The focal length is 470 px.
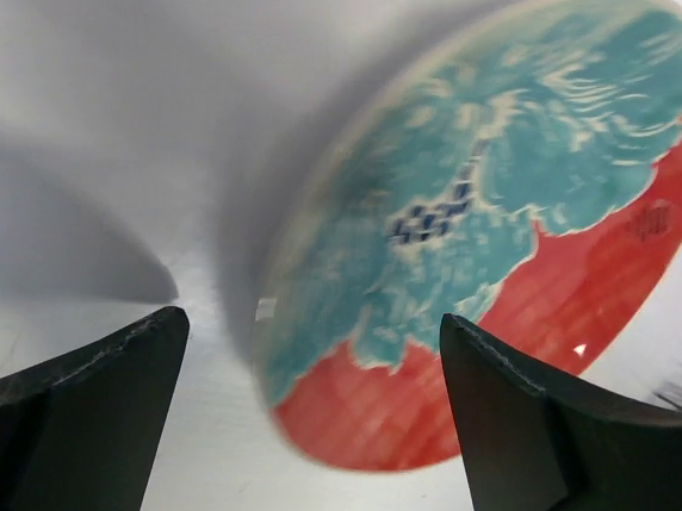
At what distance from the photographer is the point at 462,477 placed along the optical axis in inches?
13.42

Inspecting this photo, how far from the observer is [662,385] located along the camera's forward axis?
0.459 metres

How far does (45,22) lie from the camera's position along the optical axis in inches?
4.00

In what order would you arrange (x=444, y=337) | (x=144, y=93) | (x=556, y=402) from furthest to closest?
(x=444, y=337) → (x=144, y=93) → (x=556, y=402)

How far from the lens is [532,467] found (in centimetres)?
8.0

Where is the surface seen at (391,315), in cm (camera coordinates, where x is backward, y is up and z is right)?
(-18.9, -2.4, 2.0)

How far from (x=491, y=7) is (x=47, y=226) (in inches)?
5.94

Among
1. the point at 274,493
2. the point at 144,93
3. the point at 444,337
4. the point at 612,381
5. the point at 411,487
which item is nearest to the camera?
the point at 144,93

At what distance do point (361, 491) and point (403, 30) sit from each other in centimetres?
25.1

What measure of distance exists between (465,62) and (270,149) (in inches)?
2.68

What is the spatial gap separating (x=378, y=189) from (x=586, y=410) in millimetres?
103

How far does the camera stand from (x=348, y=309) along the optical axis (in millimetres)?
179

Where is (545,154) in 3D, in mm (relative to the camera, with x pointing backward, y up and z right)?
(-182, 39, 78)

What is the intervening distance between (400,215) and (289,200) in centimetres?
4.0

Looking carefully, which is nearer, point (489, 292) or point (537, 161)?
point (537, 161)

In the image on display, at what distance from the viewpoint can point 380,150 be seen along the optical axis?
0.507 ft

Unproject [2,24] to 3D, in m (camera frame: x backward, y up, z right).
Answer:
(-0.099, 0.049, -0.072)

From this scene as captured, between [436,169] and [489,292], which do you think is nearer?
[436,169]

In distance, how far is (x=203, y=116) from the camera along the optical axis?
128mm

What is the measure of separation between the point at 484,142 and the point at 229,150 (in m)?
0.090

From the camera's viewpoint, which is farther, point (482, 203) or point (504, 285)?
point (504, 285)

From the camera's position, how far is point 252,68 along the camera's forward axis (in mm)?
128

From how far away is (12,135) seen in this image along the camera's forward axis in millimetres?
108
